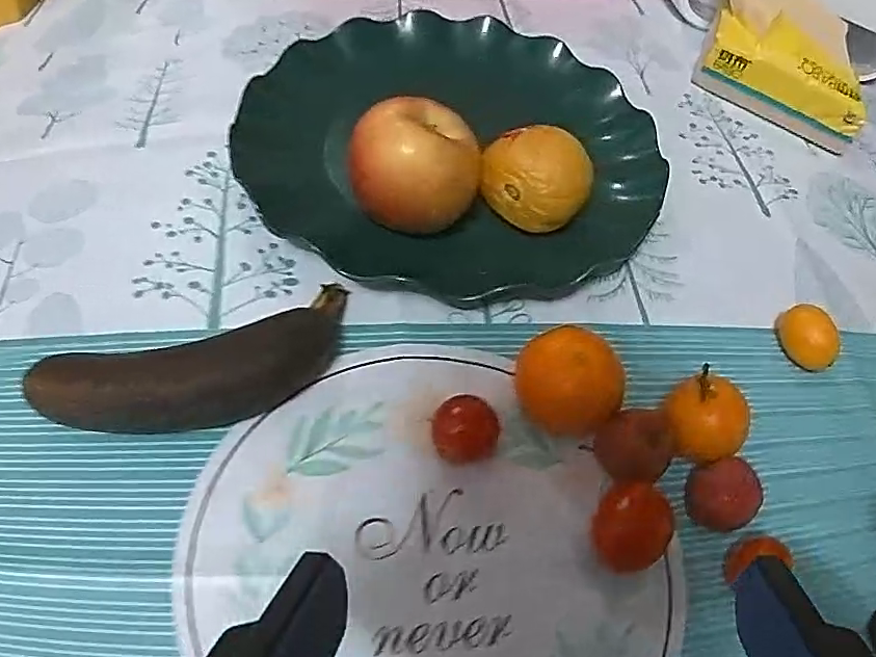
If a slot were just wide enough for the apple located at (413, 156) to pass through, could the red tomato located at (465, 423) pass through it too?

yes

If the red tomato located at (465, 423) were set centered on the apple located at (413, 156), would some of the apple located at (413, 156) still show around it when seen from above?

yes

A scan reads the image's pixels row by row starting from the bottom. Which does it reach first, the red tomato located at (465, 423) or the apple located at (413, 156)?

the red tomato

